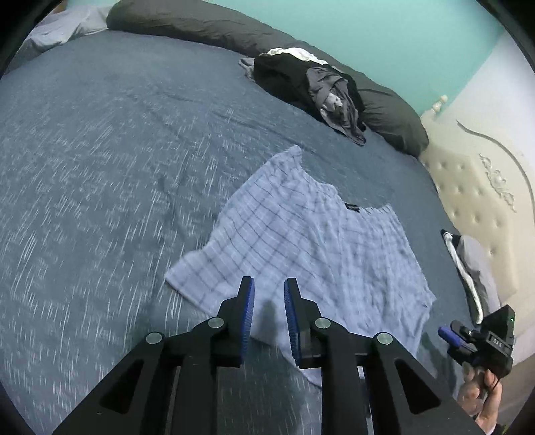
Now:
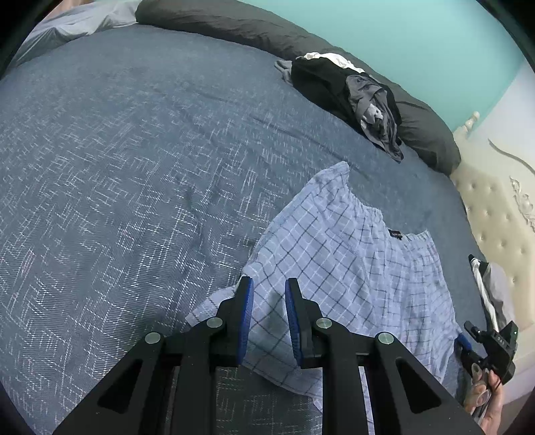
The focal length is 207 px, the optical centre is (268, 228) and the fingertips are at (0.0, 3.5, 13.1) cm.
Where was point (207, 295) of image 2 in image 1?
[180, 257]
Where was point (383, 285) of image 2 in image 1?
[338, 248]
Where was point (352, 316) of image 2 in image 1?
[309, 274]
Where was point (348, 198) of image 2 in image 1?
[300, 176]
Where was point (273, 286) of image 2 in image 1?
[236, 248]
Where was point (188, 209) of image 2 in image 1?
[162, 192]
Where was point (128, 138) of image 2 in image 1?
[109, 139]
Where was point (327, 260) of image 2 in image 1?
[281, 226]
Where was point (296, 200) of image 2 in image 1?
[251, 179]
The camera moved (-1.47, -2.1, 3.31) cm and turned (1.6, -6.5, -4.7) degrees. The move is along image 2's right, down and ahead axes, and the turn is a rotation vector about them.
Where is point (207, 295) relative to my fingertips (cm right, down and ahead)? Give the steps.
Match in image 1: (180, 257)
Lens distortion: small
Without the rotation = (180, 257) rotated by (-1.6, 6.5, 4.7) degrees = (204, 256)
Disparity in y = 256 - 295 = -39 px
Pixels from centre = 256 - 228 = 28 px
Depth = (focal length × move down - pixels from centre × move ahead) / disparity = (207 × (-2.1) - 28 × 3.31) / (-39) = (-434.7 - 92.68) / (-39) = -527.38 / (-39) = 13.5 cm
Right of the camera ≈ -4.3 cm
Down from the camera ≈ 4.7 cm
Offset = (right, down, depth) - fingertips = (-4.3, 4.7, 13.5) - (0.0, 3.5, 13.1) = (-4.3, 1.2, 0.4) cm
Is that point where the fingertips would close? maybe
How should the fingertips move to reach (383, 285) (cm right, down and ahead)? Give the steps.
Match in image 1: (338, 248)
Lens distortion: too large to triangulate
Depth ≈ 18.7 cm
Right of the camera ≈ 12.1 cm
Down from the camera ≈ 6.0 cm
Offset = (right, down, depth) - fingertips = (12.1, 6.0, 18.7) - (0.0, 3.5, 13.1) = (12.1, 2.5, 5.6) cm
Is that point where the fingertips would close? no
